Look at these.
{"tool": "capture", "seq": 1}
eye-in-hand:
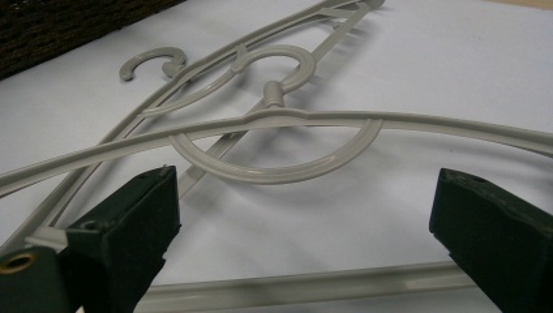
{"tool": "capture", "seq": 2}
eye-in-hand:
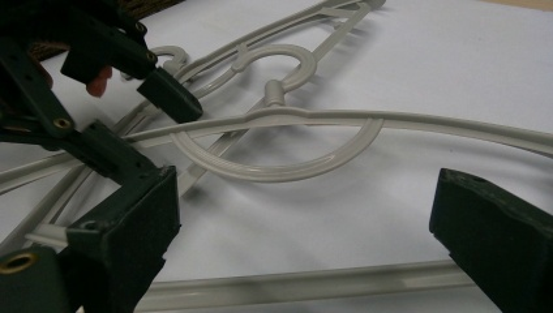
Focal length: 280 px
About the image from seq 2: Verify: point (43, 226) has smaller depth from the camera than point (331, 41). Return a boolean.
true
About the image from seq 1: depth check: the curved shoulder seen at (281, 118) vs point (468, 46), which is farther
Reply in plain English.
Given the curved shoulder seen at (281, 118) and point (468, 46), the farther one from the lens is point (468, 46).
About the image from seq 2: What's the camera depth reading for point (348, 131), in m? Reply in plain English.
The image puts point (348, 131) at a depth of 0.202 meters.
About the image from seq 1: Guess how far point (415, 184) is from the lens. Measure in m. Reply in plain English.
The camera is separated from point (415, 184) by 0.168 meters.
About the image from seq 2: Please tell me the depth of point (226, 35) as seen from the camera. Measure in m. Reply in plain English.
The distance from the camera to point (226, 35) is 0.316 meters.
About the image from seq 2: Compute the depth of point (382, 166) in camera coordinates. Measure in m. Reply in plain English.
From the lens, point (382, 166) is about 0.179 meters away.
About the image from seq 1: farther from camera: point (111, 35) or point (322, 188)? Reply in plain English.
In terms of distance to the camera, between point (111, 35) and point (322, 188) the larger belongs to point (111, 35).
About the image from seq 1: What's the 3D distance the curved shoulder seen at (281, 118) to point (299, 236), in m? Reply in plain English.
The actual distance between the curved shoulder seen at (281, 118) and point (299, 236) is close to 0.070 meters.
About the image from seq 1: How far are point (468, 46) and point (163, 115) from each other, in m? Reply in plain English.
Measured point to point, point (468, 46) and point (163, 115) are 0.279 meters apart.
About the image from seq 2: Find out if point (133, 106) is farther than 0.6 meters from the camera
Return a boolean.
false
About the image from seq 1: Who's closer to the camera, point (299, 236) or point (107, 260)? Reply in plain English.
Point (299, 236) and point (107, 260) differ in depth, and the closer of them is point (107, 260).
